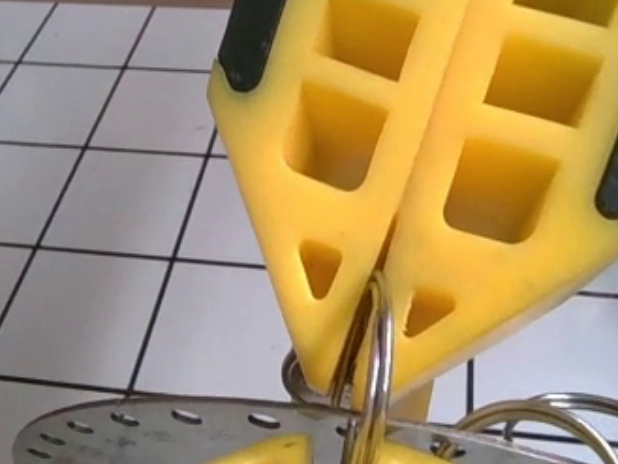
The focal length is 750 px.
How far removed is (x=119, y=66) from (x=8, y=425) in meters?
0.332

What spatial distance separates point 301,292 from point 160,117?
1.775ft

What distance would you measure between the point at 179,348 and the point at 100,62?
30.9 cm

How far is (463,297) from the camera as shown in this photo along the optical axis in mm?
82

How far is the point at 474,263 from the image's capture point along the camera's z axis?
8.1 centimetres

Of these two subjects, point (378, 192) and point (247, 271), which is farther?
point (247, 271)

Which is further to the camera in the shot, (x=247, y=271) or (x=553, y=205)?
(x=247, y=271)

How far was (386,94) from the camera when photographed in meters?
0.081

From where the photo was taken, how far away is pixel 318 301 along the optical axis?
0.282 ft

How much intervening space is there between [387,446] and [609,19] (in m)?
0.054

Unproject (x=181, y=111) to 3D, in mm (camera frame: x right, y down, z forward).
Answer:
(-104, -99, 607)

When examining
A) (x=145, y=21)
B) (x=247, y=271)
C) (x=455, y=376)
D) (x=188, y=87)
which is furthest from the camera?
(x=145, y=21)

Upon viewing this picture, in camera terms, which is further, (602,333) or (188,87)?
(188,87)

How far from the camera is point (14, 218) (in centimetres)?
54.2

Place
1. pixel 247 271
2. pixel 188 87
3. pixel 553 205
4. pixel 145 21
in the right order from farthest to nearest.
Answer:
pixel 145 21 → pixel 188 87 → pixel 247 271 → pixel 553 205

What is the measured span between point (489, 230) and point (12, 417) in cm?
41.5

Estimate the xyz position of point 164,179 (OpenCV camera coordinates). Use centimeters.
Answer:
(-10.8, -4.0, 56.0)

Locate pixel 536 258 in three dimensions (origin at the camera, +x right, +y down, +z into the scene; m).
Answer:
(0.024, 0.003, 0.080)

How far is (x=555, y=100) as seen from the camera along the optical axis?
0.084 metres

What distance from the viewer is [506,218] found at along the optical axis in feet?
0.300

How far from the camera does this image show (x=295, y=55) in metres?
0.083

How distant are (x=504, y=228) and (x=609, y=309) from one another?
40.7 cm

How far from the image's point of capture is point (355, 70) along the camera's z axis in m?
0.082
